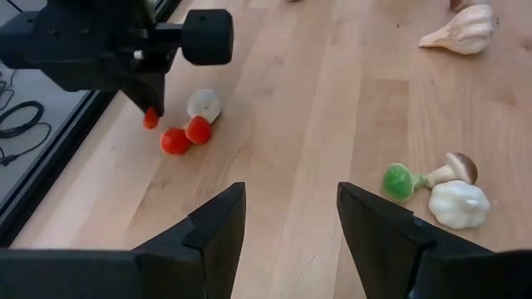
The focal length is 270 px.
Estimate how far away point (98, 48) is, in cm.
17.1
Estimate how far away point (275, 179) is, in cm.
25.0
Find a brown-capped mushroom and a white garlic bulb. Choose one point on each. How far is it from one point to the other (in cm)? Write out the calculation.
Brown-capped mushroom: at (459, 169), depth ≈ 20.3 cm
White garlic bulb: at (464, 36), depth ≈ 27.0 cm
Gap across the image ≈ 14.1 cm
Depth gap = 27.0 - 20.3 = 6.7 cm
Straight-line distance = √(gap across the image² + depth gap²) = √(14.1² + 6.7²) = 15.6 cm
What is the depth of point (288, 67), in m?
0.32
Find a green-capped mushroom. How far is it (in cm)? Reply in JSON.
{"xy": [401, 181], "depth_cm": 20.7}
